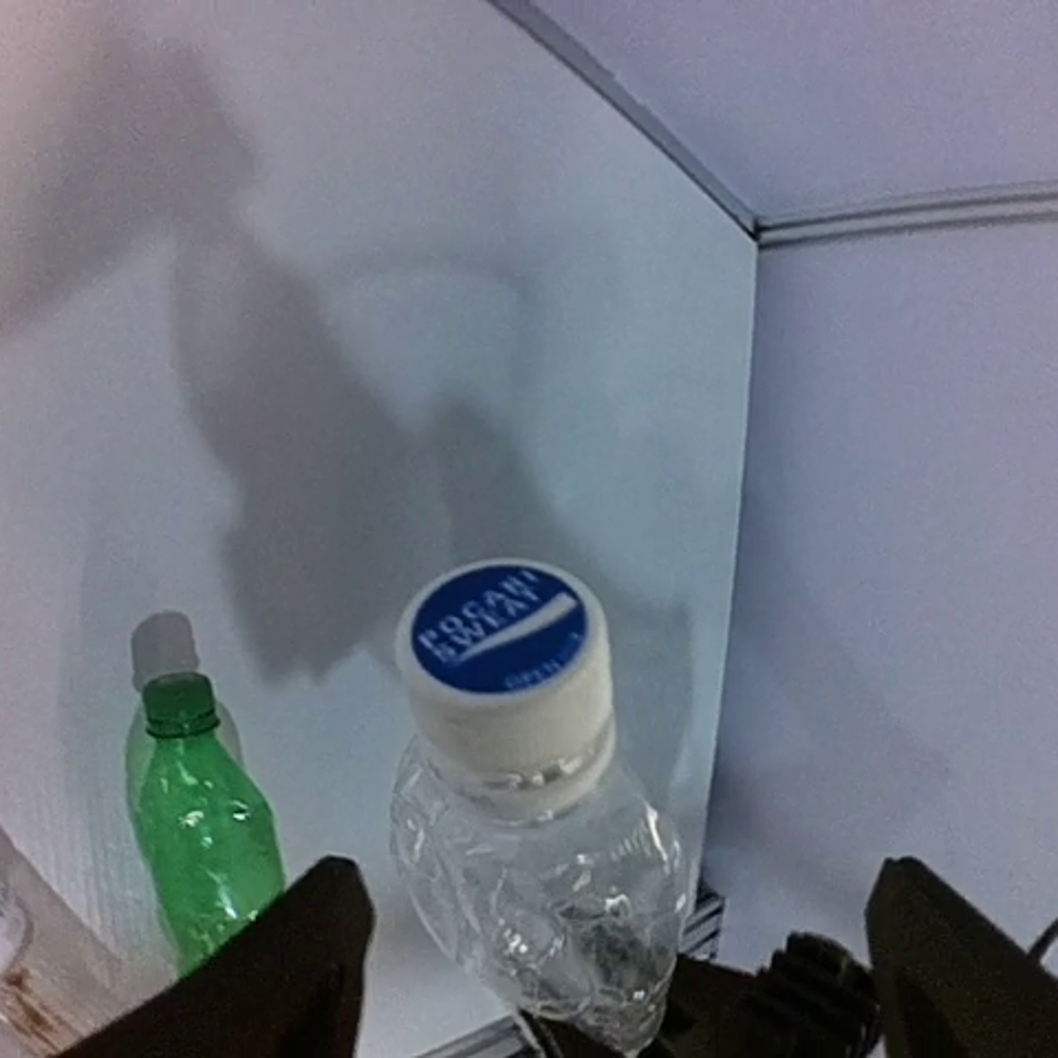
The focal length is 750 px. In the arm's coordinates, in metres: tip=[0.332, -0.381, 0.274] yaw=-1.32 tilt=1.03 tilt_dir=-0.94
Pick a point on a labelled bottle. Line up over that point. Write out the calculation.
Labelled bottle: at (545, 871)
Where the gripper would land: (486, 854)
Error right in the image ≈ 0.008 m
Error up in the image ≈ -0.005 m
Image right, in the arm's axes = (cos(yaw), sin(yaw)) = (cos(-1.32), sin(-1.32)) = (0.248, -0.969)
Image up, in the arm's axes = (-sin(yaw), cos(yaw)) = (0.969, 0.248)
Move = error right * image right + error up * image up = 0.008 * (0.248, -0.969) + (-0.005) * (0.969, 0.248) = (-0.003, -0.009) m
New position = tip + move = (0.332, -0.381) + (-0.003, -0.009) = (0.329, -0.390) m
Distance to move = sqrt((-0.003)^2 + (-0.009)^2) = 0.009 m
Lined up to begin with (within 0.02 m)? 0.009 < 0.02, so yes
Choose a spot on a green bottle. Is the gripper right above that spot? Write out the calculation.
Green bottle: at (208, 838)
Where the gripper would land: (486, 854)
Error right in the image ≈ 0.036 m (measured in the arm's xy plane; from this camera angle, the point appears left of the landing spot)
Error up in the image ≈ -0.093 m (measured in the arm's xy plane; from this camera angle, the point appears above the landing spot)
Image right, in the arm's axes = (cos(yaw), sin(yaw)) = (cos(-1.32), sin(-1.32)) = (0.248, -0.969)
Image up, in the arm's axes = (-sin(yaw), cos(yaw)) = (0.969, 0.248)
Move = error right * image right + error up * image up = 0.036 * (0.248, -0.969) + (-0.093) * (0.969, 0.248) = (-0.081, -0.058) m
New position = tip + move = (0.332, -0.381) + (-0.081, -0.058) = (0.251, -0.439) m
Distance to move = sqrt((-0.081)^2 + (-0.058)^2) = 0.100 m
Lined up (within 0.02 m)? 0.100 >= 0.02, so no
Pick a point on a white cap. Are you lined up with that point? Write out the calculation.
White cap: at (501, 640)
Where the gripper would land: (486, 854)
Error right in the image ≈ -0.003 m
Error up in the image ≈ 0.037 m
Image right, in the arm's axes = (cos(yaw), sin(yaw)) = (cos(-1.32), sin(-1.32)) = (0.248, -0.969)
Image up, in the arm's axes = (-sin(yaw), cos(yaw)) = (0.969, 0.248)
Move = error right * image right + error up * image up = -0.003 * (0.248, -0.969) + 0.037 * (0.969, 0.248) = (0.035, 0.012) m
New position = tip + move = (0.332, -0.381) + (0.035, 0.012) = (0.367, -0.369) m
Distance to move = sqrt(0.035^2 + 0.012^2) = 0.037 m
Lined up (within 0.02 m)? 0.037 >= 0.02, so no
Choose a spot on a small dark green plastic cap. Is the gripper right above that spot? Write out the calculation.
Small dark green plastic cap: at (177, 699)
Where the gripper would land: (486, 854)
Error right in the image ≈ 0.038 m (measured in the arm's xy plane; from this camera angle, the point appears left of the landing spot)
Error up in the image ≈ -0.036 m (measured in the arm's xy plane; from this camera angle, the point appears above the landing spot)
Image right, in the arm's axes = (cos(yaw), sin(yaw)) = (cos(-1.32), sin(-1.32)) = (0.248, -0.969)
Image up, in the arm's axes = (-sin(yaw), cos(yaw)) = (0.969, 0.248)
Move = error right * image right + error up * image up = 0.038 * (0.248, -0.969) + (-0.036) * (0.969, 0.248) = (-0.025, -0.046) m
New position = tip + move = (0.332, -0.381) + (-0.025, -0.046) = (0.307, -0.427) m
Distance to move = sqrt((-0.025)^2 + (-0.046)^2) = 0.052 m
Lined up (within 0.02 m)? 0.052 >= 0.02, so no
